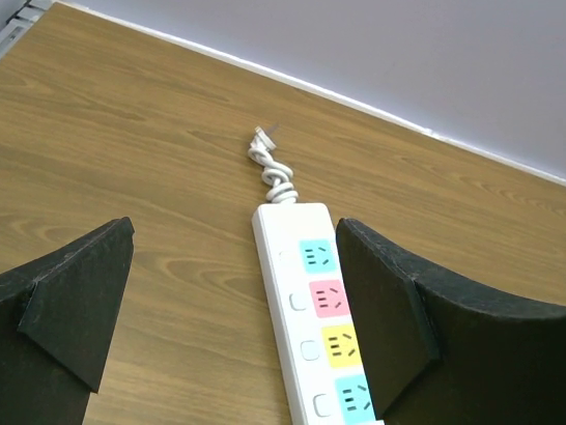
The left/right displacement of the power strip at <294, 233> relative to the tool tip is 5.0cm right.
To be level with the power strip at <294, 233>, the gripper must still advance 13.0cm.
